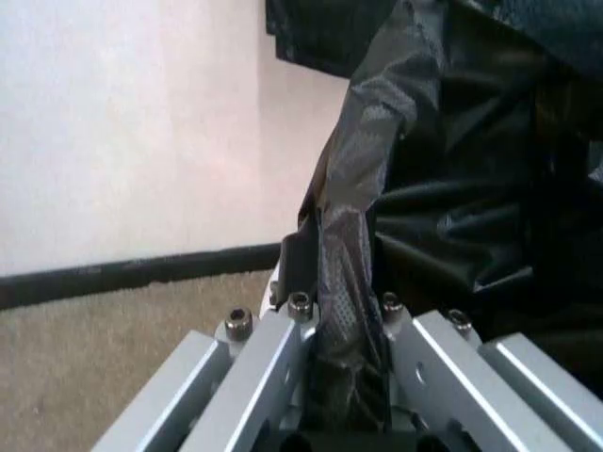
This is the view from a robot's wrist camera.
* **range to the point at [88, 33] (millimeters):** 323
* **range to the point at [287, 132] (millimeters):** 455
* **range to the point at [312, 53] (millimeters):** 296
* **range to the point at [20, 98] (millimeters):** 343
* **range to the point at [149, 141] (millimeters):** 410
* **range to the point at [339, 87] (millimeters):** 435
